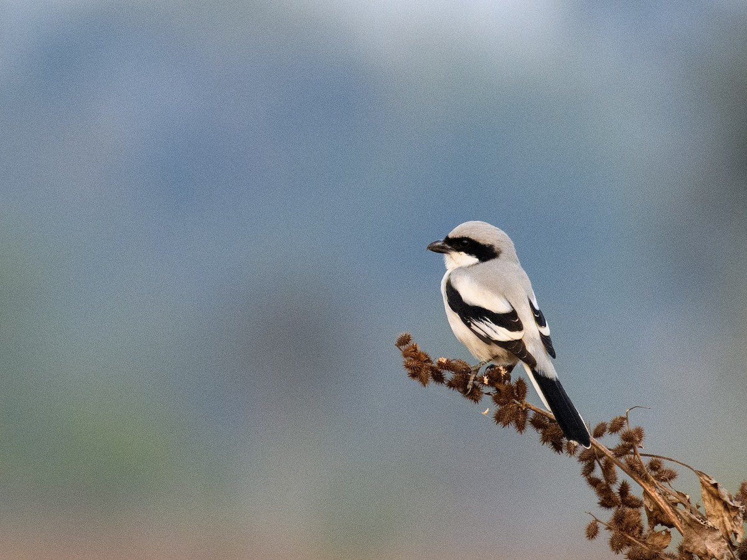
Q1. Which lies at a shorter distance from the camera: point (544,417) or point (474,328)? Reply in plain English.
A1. For point (544,417) versus point (474,328), closer to the camera is point (544,417).

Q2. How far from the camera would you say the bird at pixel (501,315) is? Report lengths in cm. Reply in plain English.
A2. In this image, the depth of the bird at pixel (501,315) is roughly 88.8cm.

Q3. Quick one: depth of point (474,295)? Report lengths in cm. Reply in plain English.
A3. The depth of point (474,295) is 90.7cm.

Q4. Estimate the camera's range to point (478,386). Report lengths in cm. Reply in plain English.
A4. The estimated depth of point (478,386) from the camera is 79.7cm.

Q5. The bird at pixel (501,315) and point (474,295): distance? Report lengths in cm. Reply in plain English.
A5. The bird at pixel (501,315) and point (474,295) sit about 3.3cm from each other.

